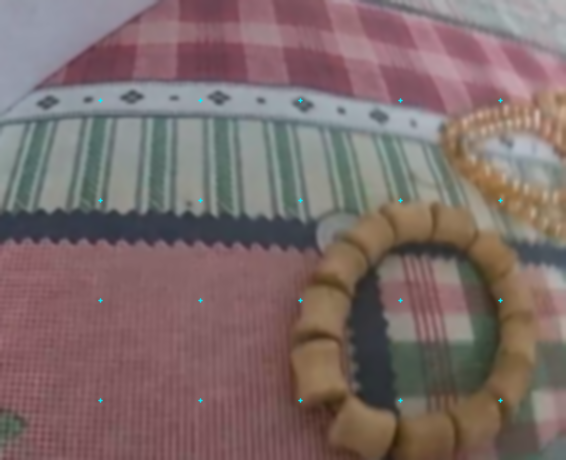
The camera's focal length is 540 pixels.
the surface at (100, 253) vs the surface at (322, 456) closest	the surface at (322, 456)
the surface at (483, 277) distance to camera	179 mm
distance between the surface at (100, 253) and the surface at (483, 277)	128 mm
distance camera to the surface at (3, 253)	146 mm
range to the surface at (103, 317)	142 mm
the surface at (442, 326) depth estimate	164 mm
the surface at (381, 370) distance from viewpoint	150 mm
